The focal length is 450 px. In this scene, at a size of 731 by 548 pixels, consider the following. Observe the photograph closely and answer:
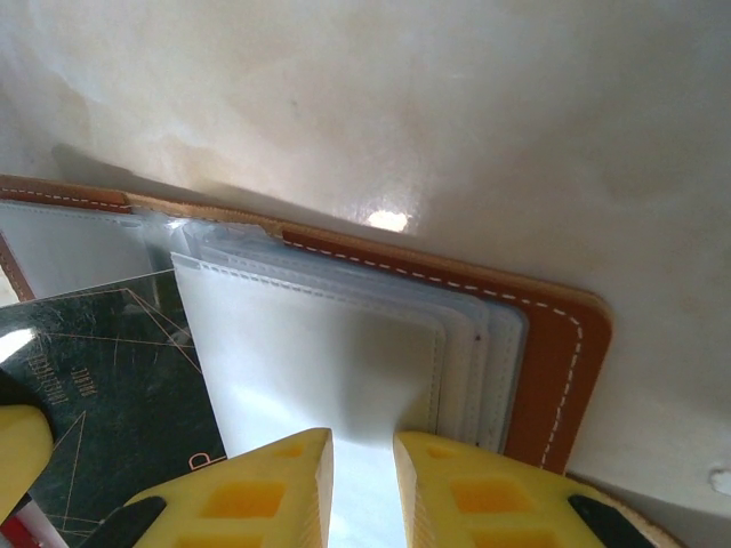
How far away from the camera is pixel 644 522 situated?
8.2 cm

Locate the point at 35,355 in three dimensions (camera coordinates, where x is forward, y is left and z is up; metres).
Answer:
(0.096, 0.071, -0.017)

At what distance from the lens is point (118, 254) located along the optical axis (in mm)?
105

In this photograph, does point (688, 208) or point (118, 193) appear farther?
point (118, 193)

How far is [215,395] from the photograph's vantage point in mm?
107

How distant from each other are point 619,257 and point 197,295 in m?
0.076

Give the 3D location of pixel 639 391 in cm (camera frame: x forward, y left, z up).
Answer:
(7.0, -4.3, -1.8)

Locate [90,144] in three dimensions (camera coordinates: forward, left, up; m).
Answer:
(0.105, 0.065, 0.032)

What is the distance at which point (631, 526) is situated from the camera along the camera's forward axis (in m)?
0.056

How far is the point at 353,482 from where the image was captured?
104 mm

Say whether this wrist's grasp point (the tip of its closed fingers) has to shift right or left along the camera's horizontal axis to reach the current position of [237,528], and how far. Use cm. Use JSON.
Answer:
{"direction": "left", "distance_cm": 1.7}

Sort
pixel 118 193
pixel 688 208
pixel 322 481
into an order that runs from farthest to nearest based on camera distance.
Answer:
pixel 118 193 > pixel 322 481 > pixel 688 208

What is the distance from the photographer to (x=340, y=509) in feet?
0.371

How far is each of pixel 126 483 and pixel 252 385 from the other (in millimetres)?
48

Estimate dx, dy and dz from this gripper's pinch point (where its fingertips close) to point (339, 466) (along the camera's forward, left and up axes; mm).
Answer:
(10, 7, -8)

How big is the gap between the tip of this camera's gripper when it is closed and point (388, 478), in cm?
1.1

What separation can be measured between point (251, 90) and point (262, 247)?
2.8 cm

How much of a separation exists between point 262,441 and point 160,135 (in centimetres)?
7.4

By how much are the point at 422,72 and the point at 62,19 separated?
7.7cm

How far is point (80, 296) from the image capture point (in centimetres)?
9.4

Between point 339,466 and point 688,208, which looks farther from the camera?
point 339,466

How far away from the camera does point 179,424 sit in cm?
11.0

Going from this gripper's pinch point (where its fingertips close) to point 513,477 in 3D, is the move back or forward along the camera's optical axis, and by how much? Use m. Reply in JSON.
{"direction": "back", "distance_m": 0.024}

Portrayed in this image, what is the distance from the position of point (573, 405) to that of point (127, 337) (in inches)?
3.57

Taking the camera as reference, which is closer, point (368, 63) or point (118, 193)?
point (368, 63)

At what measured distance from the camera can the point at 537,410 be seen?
76 millimetres

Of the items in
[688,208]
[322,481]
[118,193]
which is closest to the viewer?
[688,208]
